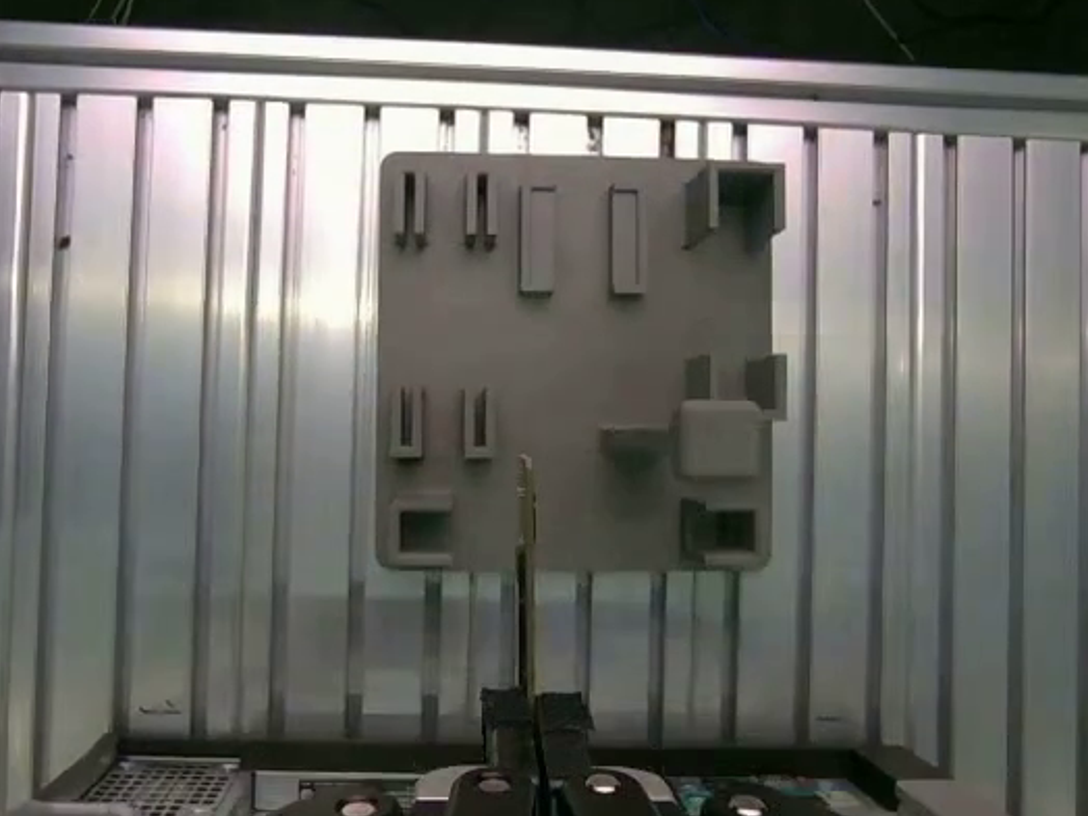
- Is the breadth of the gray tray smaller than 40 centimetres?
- Yep.
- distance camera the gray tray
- Approximately 43.0 centimetres.
